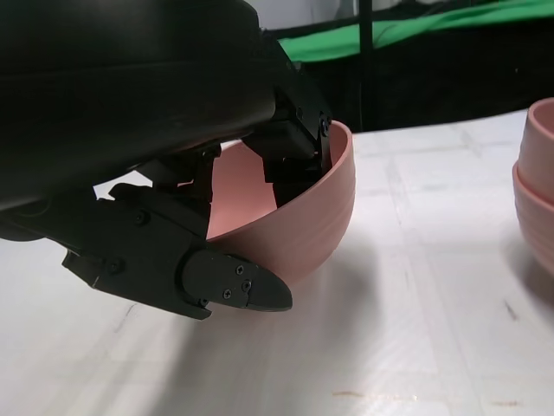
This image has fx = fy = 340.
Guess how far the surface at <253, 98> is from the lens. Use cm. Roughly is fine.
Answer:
9 cm
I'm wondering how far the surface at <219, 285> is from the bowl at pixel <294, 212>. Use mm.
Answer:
41 mm
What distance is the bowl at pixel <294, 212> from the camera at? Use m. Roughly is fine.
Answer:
0.13 m
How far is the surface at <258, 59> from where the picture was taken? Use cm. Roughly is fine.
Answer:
9 cm
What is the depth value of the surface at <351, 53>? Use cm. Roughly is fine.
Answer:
75 cm
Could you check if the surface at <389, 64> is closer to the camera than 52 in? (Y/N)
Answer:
Y
